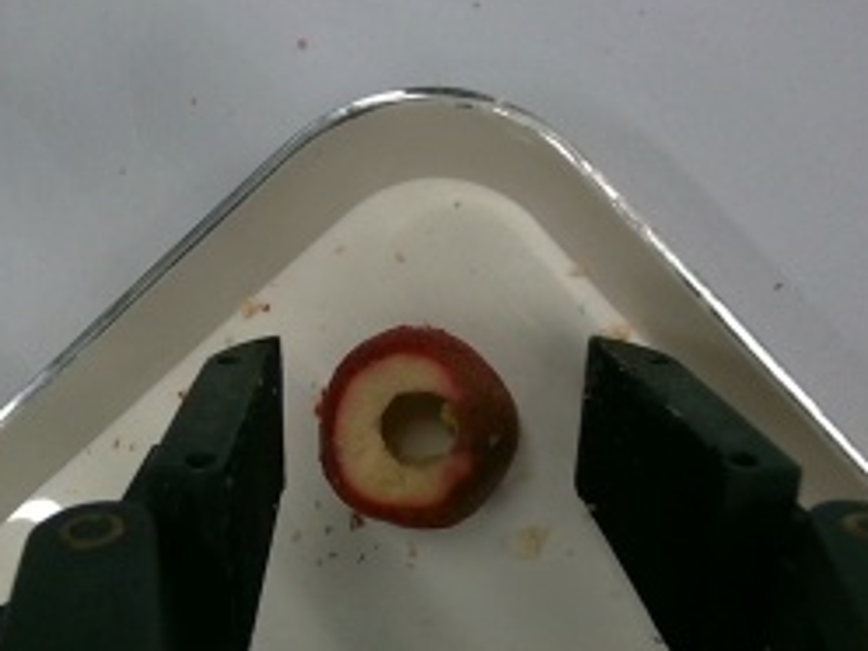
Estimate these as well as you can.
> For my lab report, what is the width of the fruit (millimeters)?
27
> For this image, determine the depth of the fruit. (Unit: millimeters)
107
